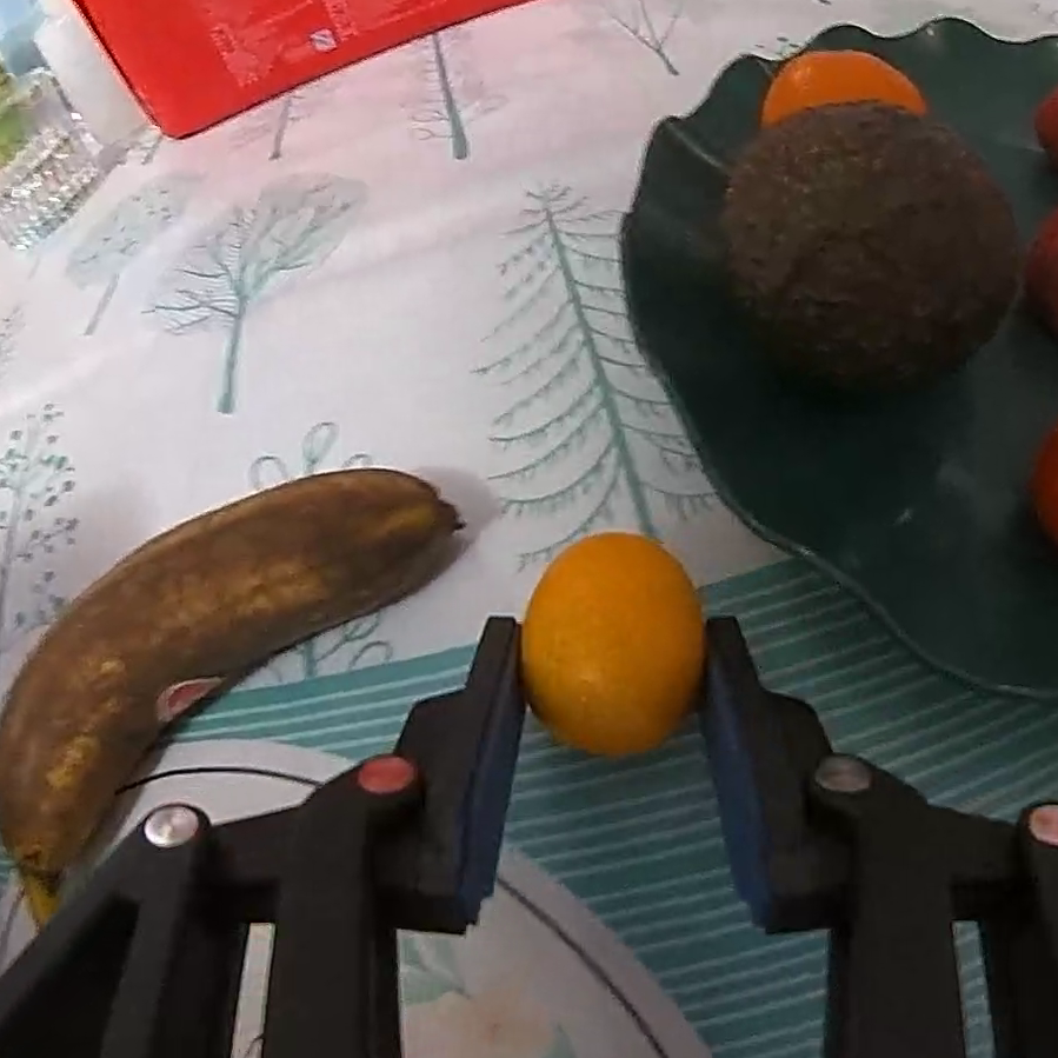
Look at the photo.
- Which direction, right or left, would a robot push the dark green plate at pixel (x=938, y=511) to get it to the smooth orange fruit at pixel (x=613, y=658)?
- Left
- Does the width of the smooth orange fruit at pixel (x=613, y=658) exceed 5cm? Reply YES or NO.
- NO
